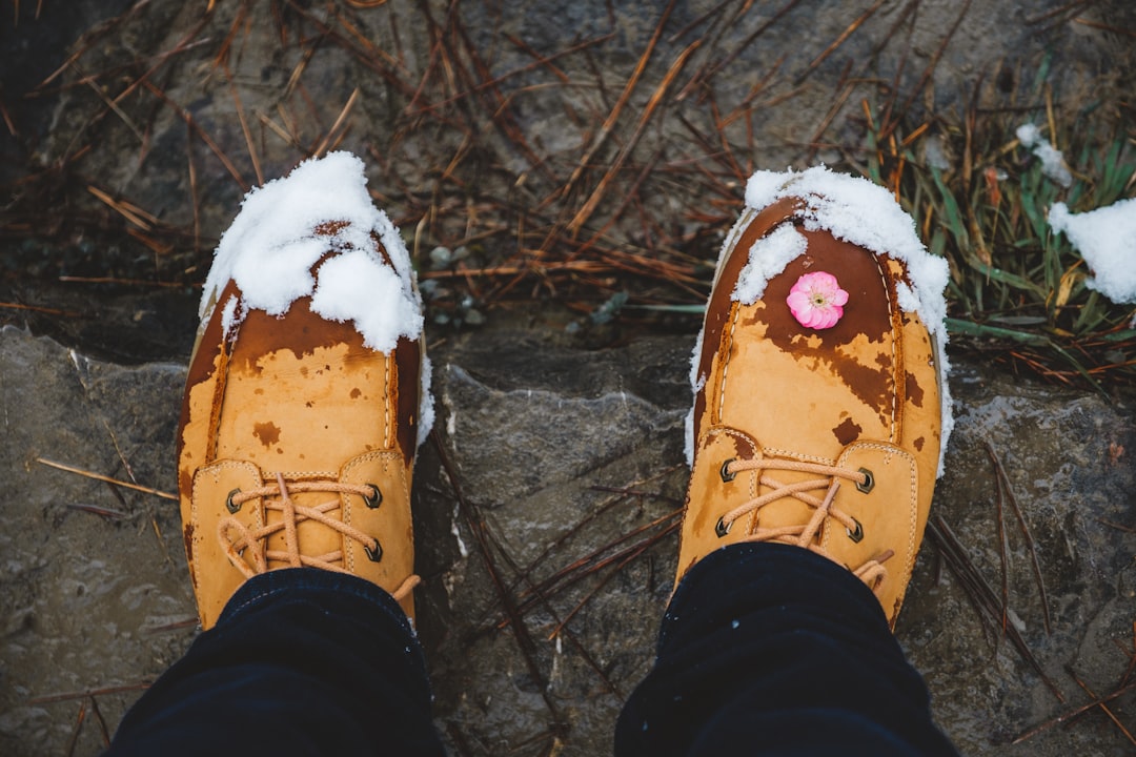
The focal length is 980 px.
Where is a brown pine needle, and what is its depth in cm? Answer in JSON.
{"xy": [634, 140], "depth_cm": 49.3}
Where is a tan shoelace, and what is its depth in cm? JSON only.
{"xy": [287, 524], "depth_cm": 41.9}
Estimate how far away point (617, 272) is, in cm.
49.1
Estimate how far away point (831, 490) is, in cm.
41.7
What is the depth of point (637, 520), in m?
0.46
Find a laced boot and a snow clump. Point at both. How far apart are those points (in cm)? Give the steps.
Laced boot: pixel (304, 391), depth ≈ 43.9 cm
Snow clump: pixel (340, 280), depth ≈ 43.7 cm
Difference across the image ≈ 5.3 cm
Depth difference = 43.9 - 43.7 = 0.2 cm
Total distance = sqrt(difference across the image^2 + depth difference^2) = sqrt(5.3^2 + 0.2^2) = 5.3 cm
